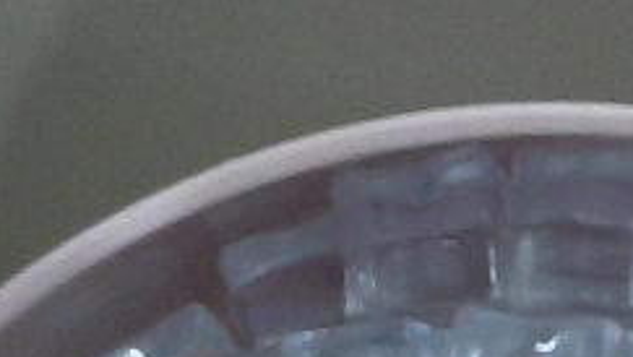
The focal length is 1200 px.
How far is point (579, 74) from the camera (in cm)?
23.4
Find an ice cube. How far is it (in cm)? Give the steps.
Location: (415, 222)
Edges: (339, 235), (491, 235)
Size in the image = 491 − 339 = 152 px
Physical size ≈ 2.2 cm
Depth = focal length × physical size / size in the image = 1200 × 2.2 / 152 = 17.4 cm
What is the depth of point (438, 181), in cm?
17.2
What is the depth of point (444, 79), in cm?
23.4
